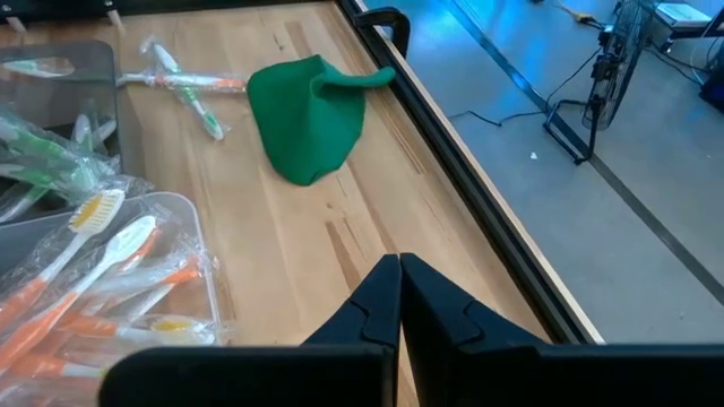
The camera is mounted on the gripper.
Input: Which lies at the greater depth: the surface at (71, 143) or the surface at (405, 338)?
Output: the surface at (71, 143)
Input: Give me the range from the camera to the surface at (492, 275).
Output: 0.325 m
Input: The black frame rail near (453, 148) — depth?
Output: 0.394 m
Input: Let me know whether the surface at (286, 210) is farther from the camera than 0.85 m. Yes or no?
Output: no
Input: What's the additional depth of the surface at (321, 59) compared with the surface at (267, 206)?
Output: 0.064 m
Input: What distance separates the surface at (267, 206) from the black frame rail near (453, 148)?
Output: 0.202 m
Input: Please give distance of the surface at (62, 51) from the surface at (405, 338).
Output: 0.397 m
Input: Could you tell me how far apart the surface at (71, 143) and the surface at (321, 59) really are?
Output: 0.248 m
